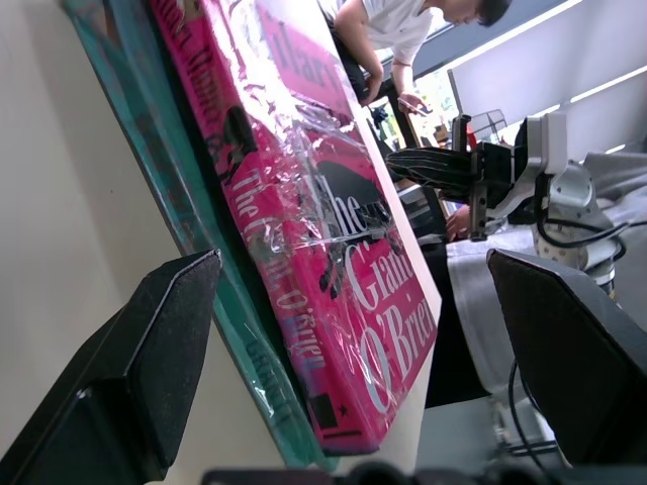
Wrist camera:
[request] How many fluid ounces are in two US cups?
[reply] 16 fluid ounces
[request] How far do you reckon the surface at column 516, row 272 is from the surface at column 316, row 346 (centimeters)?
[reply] about 10.9 cm
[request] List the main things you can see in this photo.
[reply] Two wrapped books, black gripper fingers, a robotic arm, cables, a person and ceiling lights are in view.
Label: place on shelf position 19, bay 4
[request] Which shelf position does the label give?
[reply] Position 19
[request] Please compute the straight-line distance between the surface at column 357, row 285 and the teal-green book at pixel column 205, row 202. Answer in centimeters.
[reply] about 8.9 cm
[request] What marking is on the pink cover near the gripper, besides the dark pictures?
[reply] White and black lettering
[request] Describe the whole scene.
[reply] A pink book and a teal-green book, both in shiny clear wrapping, lie on a pale surface between two black gripper fingers. Behind them are a robotic arm with a black gripper, cables and a person in a white top. The room has bright strip lights on the ceiling.
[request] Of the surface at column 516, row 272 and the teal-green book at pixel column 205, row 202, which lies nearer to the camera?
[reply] the surface at column 516, row 272
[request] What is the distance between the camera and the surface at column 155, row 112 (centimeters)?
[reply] about 18.4 cm
